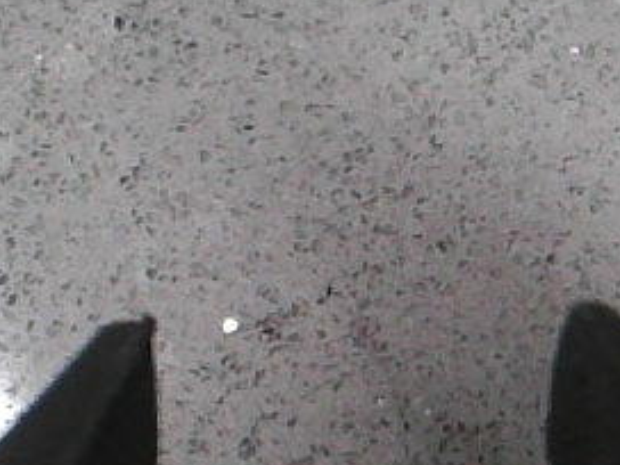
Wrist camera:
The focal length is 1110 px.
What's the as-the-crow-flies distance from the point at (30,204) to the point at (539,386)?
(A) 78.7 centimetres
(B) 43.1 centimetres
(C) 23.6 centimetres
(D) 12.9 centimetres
D
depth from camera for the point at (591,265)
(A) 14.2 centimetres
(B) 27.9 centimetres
B
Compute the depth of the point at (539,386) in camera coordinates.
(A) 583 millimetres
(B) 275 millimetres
B
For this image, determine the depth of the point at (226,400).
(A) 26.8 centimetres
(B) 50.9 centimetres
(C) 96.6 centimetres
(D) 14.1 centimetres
A
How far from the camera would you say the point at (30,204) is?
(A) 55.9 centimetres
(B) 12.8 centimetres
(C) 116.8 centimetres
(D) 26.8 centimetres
D
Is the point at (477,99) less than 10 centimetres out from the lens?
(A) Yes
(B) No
B
